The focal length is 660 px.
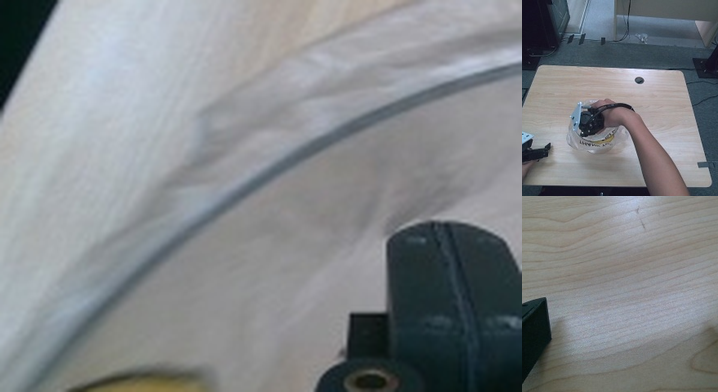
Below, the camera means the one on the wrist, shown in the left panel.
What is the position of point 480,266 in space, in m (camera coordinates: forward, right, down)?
(0.096, 0.034, 0.011)

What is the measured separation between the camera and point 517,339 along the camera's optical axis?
0.250ft

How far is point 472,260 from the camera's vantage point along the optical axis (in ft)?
0.327

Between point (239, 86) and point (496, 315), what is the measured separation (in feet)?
0.549

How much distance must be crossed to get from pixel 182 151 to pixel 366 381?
16.7cm

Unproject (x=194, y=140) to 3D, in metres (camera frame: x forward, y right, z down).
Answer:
(0.232, -0.021, -0.018)

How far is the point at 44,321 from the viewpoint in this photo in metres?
0.224

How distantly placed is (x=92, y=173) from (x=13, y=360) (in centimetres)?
6.4

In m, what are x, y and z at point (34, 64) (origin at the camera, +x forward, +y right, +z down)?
(0.242, -0.074, -0.044)

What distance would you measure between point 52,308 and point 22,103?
0.070 meters

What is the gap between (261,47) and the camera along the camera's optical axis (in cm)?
23.7

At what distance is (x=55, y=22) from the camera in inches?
9.65

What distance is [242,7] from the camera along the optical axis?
0.240 meters

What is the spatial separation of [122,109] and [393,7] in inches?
3.97

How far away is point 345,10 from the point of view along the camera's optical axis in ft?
0.774

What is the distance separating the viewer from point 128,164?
23.3cm

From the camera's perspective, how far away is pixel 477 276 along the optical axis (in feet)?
0.300
